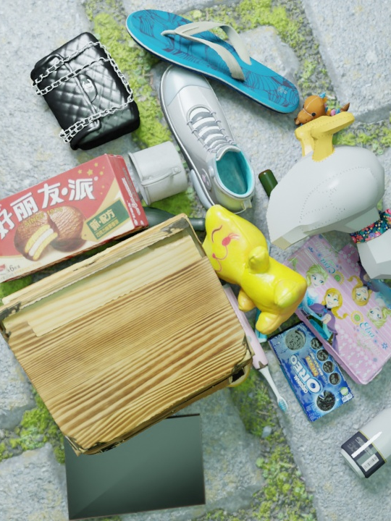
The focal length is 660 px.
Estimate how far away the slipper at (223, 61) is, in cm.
103.1
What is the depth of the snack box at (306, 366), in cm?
106.9
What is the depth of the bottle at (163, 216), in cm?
102.8
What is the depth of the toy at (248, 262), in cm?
98.8
